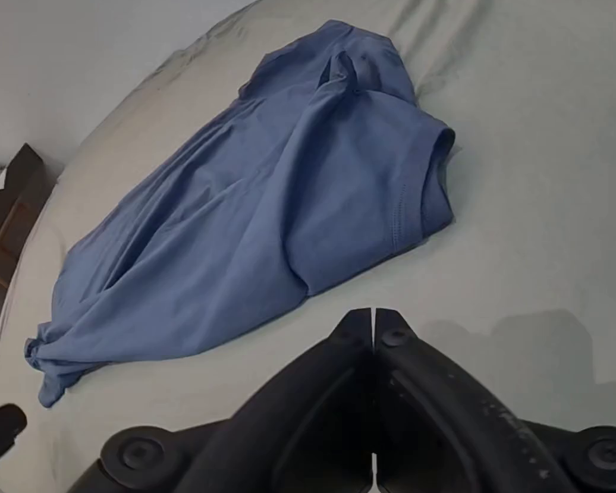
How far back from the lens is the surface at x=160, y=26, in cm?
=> Close to 111.5 centimeters.
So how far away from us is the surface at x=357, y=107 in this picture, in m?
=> Estimated at 0.263 meters.
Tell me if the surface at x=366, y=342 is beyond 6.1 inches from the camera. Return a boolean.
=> false
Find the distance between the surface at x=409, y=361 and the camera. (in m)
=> About 0.080 meters from the camera.
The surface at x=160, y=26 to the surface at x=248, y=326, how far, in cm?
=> Around 139.1 centimeters.
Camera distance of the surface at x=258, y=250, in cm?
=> About 23.7 centimeters from the camera.
